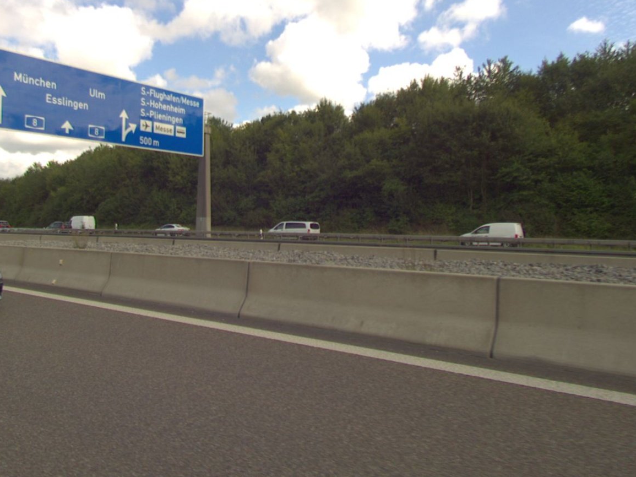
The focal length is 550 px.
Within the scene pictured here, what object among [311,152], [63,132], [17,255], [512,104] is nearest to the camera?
[17,255]

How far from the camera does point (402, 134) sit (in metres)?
60.5

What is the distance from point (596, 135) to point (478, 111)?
31.9 feet

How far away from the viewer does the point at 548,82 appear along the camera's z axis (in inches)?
2270

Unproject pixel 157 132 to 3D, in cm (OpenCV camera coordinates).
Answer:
(-1023, -658, 3387)

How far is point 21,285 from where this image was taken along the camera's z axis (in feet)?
37.8

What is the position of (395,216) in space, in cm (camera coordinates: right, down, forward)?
(714, -206, 5318)

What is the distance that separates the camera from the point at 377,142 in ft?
197

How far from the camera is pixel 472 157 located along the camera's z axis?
164ft

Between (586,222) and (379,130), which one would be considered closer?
(586,222)

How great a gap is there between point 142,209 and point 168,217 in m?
6.80

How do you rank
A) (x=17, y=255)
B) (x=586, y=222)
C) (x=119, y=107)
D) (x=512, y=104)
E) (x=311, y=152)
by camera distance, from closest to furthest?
(x=17, y=255) → (x=119, y=107) → (x=586, y=222) → (x=512, y=104) → (x=311, y=152)

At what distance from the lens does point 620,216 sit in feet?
147

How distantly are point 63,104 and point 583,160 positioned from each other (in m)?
39.9

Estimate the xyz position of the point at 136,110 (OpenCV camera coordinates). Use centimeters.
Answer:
(-1114, -762, 3240)

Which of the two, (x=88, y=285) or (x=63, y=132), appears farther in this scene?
(x=63, y=132)

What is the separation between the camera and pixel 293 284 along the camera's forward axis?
7.51 metres

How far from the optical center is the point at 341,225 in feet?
186

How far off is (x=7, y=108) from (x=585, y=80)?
51964 millimetres

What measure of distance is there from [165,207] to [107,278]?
216 ft

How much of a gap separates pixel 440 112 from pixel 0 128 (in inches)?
1587

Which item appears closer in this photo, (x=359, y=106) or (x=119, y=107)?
(x=119, y=107)

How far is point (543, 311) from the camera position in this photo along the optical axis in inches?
230
